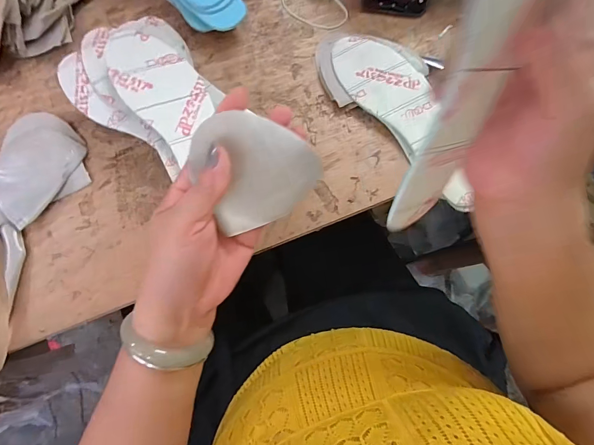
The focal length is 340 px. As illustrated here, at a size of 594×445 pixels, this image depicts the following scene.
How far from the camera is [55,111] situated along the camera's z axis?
15.08 inches

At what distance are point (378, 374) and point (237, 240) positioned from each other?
16.9cm

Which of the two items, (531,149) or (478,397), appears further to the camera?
(478,397)

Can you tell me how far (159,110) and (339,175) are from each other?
0.633 feet

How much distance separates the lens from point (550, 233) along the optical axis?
22.2 centimetres

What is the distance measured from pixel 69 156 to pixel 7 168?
0.063 meters

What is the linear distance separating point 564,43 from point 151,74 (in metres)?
0.319

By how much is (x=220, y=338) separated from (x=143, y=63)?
328mm

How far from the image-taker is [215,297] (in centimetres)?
25.3

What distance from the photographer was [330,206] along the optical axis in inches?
14.54

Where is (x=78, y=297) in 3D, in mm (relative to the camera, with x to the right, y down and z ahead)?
(-221, 76, 335)

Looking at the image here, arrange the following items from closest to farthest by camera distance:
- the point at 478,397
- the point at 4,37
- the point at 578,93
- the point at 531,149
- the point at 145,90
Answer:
1. the point at 578,93
2. the point at 531,149
3. the point at 478,397
4. the point at 145,90
5. the point at 4,37

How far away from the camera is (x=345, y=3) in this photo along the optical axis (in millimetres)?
441

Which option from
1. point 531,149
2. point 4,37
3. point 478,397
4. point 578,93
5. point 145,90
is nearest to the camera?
point 578,93

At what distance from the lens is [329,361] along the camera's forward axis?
31.6cm

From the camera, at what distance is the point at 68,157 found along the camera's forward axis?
0.364 meters

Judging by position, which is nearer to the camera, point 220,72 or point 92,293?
point 92,293

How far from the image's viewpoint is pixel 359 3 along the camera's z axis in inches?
17.19

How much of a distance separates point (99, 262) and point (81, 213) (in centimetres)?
5.9

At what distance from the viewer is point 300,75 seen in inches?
16.28

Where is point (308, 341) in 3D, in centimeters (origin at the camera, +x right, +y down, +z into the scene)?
(1.1, 12.3, 35.4)

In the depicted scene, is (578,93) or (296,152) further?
(296,152)

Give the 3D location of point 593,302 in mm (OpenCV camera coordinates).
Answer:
(205, 55, 248)
